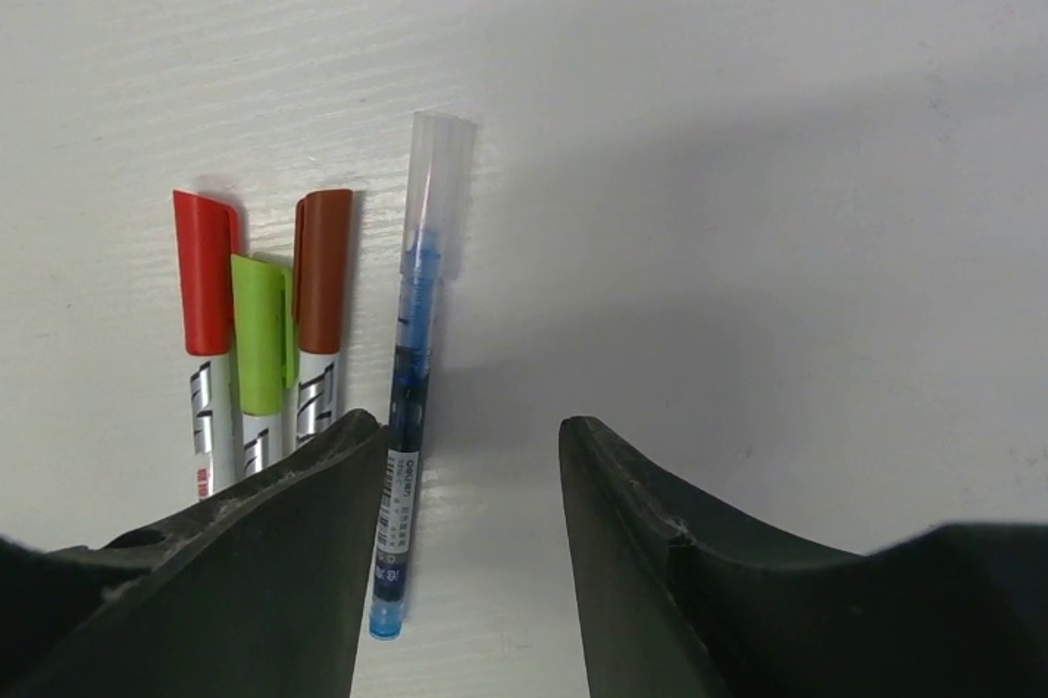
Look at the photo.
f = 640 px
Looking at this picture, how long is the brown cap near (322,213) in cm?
4.1 centimeters.
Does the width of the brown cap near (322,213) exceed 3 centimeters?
No.
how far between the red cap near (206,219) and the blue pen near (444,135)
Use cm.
6.4 centimeters.
